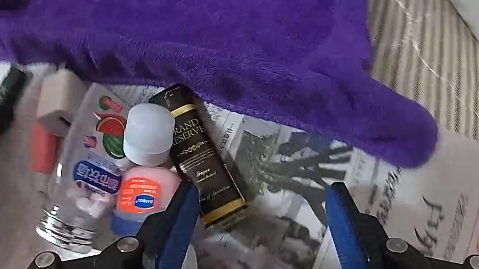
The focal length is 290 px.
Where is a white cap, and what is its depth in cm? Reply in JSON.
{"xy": [149, 130], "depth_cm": 12.2}
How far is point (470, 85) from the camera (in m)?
0.16
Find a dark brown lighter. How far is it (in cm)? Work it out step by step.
Position in the image: (194, 154)
Opposite edges: (175, 166), (215, 147)
Size in the image = √((215 - 175)² + (166 - 147)²) = 44 px
True size ≈ 2.2 cm
Depth = focal length × true size / size in the image = 290 × 2.2 / 44 = 14.5 cm
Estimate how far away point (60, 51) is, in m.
0.15
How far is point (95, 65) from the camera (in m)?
0.15
